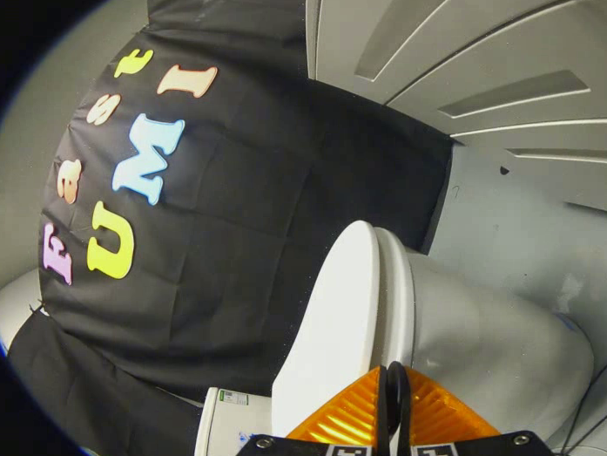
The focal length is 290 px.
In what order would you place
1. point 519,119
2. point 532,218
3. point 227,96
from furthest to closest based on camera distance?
point 227,96 → point 532,218 → point 519,119

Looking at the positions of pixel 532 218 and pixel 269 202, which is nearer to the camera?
pixel 532 218

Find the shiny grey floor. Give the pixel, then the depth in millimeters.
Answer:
(590, 255), 357 millimeters

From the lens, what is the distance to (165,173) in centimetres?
105.8

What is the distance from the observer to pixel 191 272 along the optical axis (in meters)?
1.077

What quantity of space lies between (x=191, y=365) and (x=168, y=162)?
961mm

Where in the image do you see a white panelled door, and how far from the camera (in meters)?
(521, 72), 0.139 meters

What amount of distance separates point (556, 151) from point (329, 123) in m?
0.934

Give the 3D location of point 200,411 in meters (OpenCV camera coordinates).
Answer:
(-0.562, 0.899, 0.993)

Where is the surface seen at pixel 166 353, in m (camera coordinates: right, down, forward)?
(-0.667, 0.595, 1.067)

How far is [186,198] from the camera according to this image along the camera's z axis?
106.7 centimetres

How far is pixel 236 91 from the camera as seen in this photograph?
41.40 inches

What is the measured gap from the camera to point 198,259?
1078mm

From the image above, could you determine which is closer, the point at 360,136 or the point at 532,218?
the point at 532,218

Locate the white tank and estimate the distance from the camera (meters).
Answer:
(225,438), 0.379 meters

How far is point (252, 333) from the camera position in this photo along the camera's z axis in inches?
43.01

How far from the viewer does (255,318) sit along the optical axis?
3.586ft

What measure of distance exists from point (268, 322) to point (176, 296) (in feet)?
1.339

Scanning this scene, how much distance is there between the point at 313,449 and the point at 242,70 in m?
1.334

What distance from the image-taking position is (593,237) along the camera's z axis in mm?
359

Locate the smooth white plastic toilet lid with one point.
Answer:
(333, 316)
